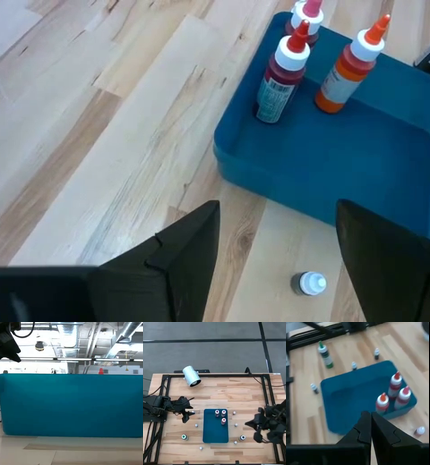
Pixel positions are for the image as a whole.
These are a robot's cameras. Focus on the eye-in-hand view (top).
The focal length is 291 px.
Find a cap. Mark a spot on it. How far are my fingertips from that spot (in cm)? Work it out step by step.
Where the fingertips would meet: pixel (280, 214), depth: about 11.0 cm
Cap: pixel (310, 283), depth: about 22.8 cm
Forward = object depth - fingertip depth = 22.8 - 11.0 = 11.8 cm
Right of the fingertips: about 3.4 cm
Down from the fingertips: about 7.6 cm
Straight-line distance = sqrt(forward^2 + right^2 + down^2) = sqrt(11.8^2 + 3.4^2 + 7.6^2) = 14.4 cm
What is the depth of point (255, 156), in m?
0.306
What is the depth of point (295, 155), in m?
0.317
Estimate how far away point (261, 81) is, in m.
0.289
